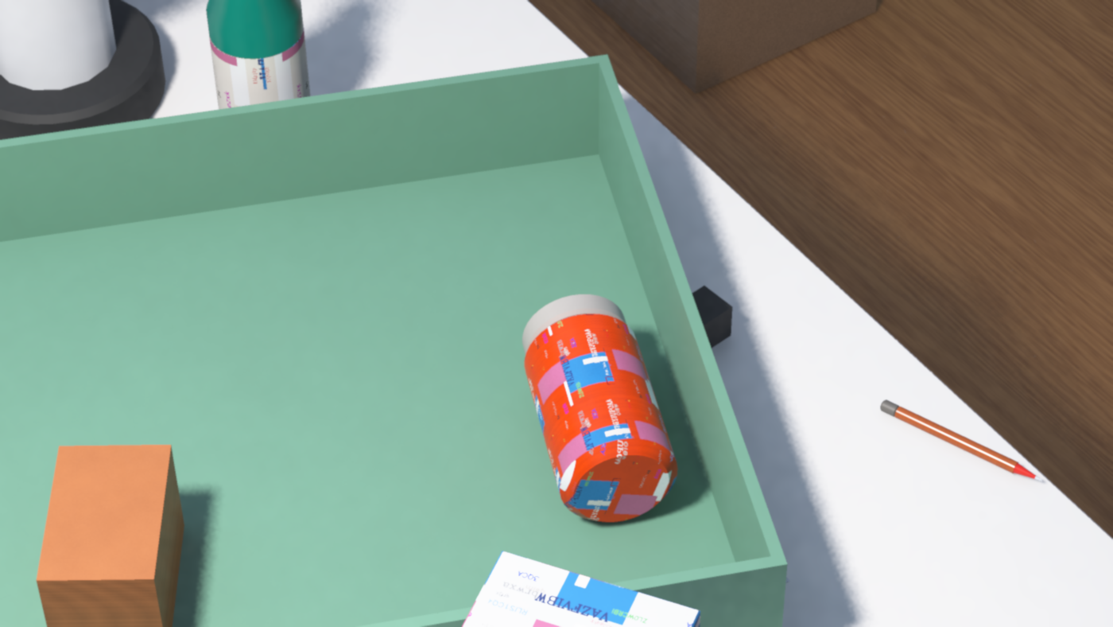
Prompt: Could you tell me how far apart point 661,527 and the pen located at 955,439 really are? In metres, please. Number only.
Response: 0.17

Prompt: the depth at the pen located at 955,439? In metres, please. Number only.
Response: 1.44

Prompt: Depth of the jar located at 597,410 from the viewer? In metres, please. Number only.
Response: 1.37

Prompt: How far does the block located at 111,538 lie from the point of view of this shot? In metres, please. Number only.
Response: 1.31

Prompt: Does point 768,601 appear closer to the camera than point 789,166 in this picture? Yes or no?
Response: Yes.

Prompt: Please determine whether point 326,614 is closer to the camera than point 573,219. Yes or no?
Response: Yes.

